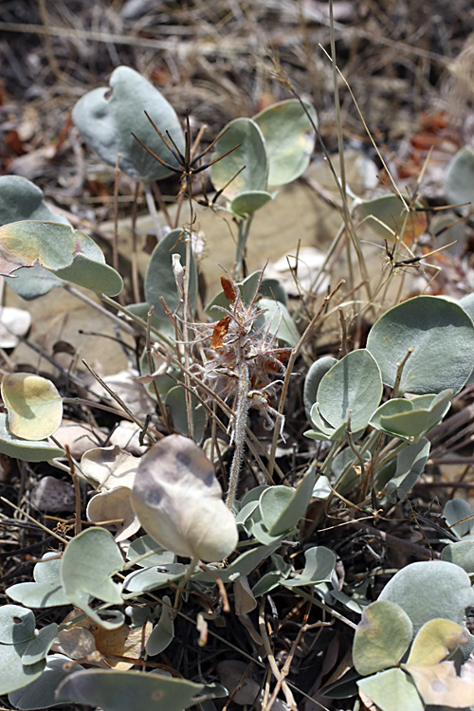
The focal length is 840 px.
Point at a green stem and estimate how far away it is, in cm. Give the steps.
Location: (239, 431)
Opposite edges: (231, 509), (241, 352)
Apparent size = √((241 - 231)² + (509 - 352)²) = 157 px
Real size ≈ 4.8 cm
Depth = focal length · real size / apparent size = 840 · 4.8 / 157 = 25.7 cm
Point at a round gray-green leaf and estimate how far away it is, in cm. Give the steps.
Location: (125, 118)
Opposite edges: (98, 88), (171, 173)
Apparent size = √((171 - 98)² + (173 - 88)²) = 112 px
Real size ≈ 4.5 cm
Depth = focal length · real size / apparent size = 840 · 4.5 / 112 = 33.8 cm
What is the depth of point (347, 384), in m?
0.263
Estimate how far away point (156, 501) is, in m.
0.224
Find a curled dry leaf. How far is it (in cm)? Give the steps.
Location: (183, 501)
Opposite edges: (153, 445), (214, 560)
Apparent size = √((214 - 153)² + (560 - 445)²) = 130 px
Real size ≈ 3.5 cm
Depth = focal length · real size / apparent size = 840 · 3.5 / 130 = 22.6 cm
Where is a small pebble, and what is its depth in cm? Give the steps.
Location: (53, 496)
Opposite edges: (32, 492), (75, 500)
Apparent size = √((75 - 32)² + (500 - 492)²) = 44 px
Real size ≈ 1.6 cm
Depth = focal length · real size / apparent size = 840 · 1.6 / 44 = 30.5 cm
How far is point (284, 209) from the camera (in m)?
0.426
